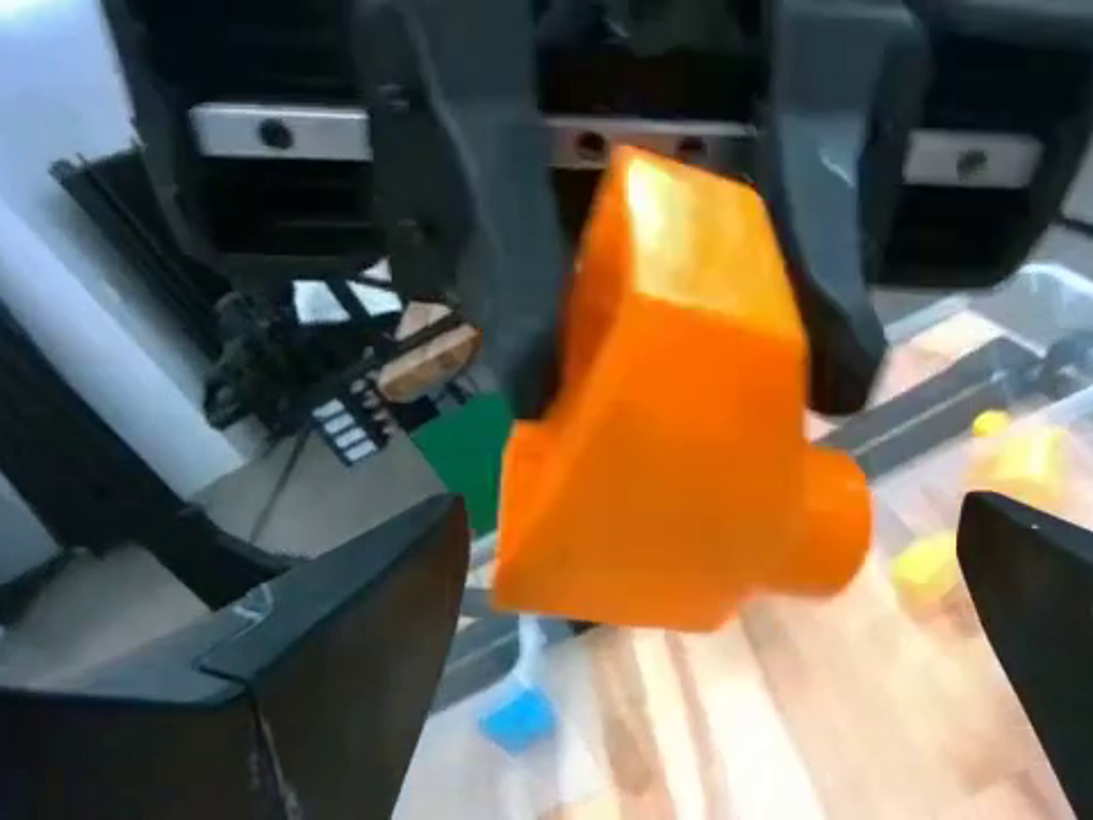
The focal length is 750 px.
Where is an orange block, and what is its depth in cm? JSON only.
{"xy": [681, 509], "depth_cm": 8.8}
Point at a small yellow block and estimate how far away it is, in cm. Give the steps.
Pixel: (925, 568)
Endpoints: (922, 540), (926, 603)
Apparent size = sqrt((926 - 922)^2 + (603 - 540)^2) = 63 px
Physical size: about 4.8 cm
Depth = focal length * physical size / apparent size = 750 * 4.8 / 63 = 57.1 cm
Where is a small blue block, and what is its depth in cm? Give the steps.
Pixel: (524, 707)
Endpoints: (494, 743), (549, 702)
Apparent size = sqrt((549 - 494)^2 + (743 - 702)^2) = 69 px
Physical size: about 5.2 cm
Depth = focal length * physical size / apparent size = 750 * 5.2 / 69 = 56.5 cm
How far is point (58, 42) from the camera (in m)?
3.512
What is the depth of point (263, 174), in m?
0.150
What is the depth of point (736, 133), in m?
0.147
